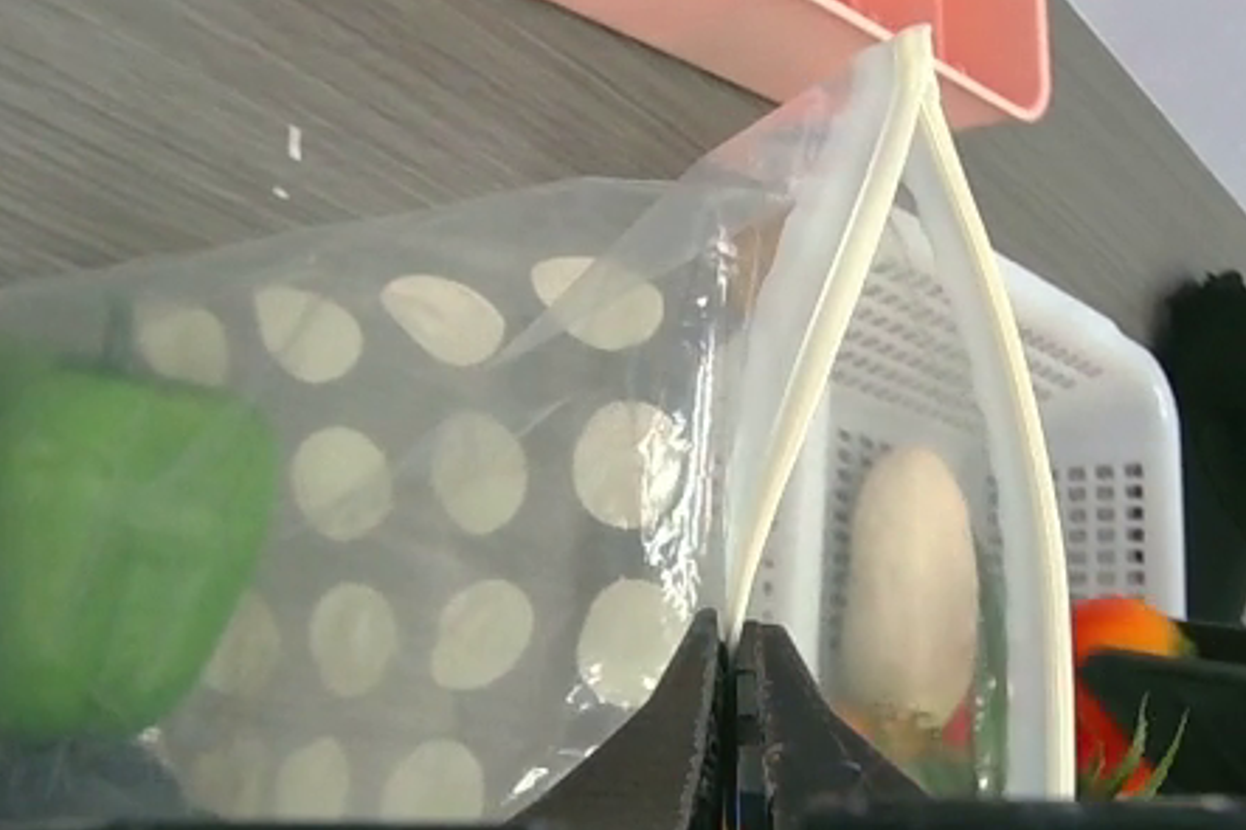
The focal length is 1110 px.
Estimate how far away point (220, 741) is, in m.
0.298
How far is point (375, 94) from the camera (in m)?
0.365
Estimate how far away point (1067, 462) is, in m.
0.547
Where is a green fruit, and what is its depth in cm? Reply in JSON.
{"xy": [57, 530], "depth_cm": 27.6}
